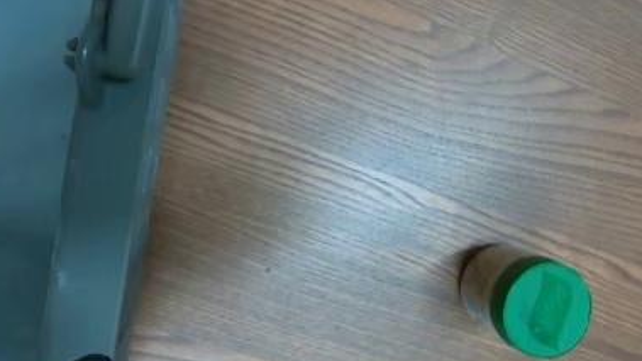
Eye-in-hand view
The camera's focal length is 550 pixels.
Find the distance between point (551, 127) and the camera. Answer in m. 0.432 metres.
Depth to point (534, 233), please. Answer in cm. 43.2 centimetres.
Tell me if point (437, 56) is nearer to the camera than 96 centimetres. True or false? True.
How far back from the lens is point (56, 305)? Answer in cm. 13.8 centimetres.
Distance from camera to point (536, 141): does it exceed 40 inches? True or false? False.
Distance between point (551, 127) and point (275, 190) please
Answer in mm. 227 millimetres.
